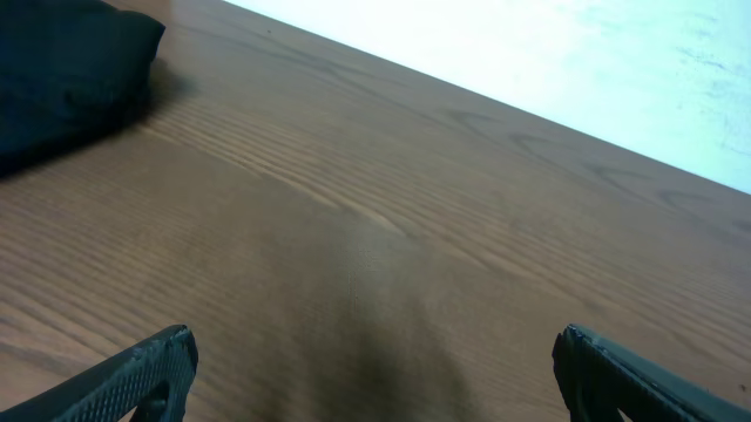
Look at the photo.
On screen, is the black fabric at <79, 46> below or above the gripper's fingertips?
Above.
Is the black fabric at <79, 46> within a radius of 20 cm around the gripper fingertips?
No.
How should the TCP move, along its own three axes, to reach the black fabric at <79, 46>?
Left: 23.3 cm, then up: 5.9 cm, then forward: 25.0 cm.
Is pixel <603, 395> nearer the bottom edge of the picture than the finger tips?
Yes.
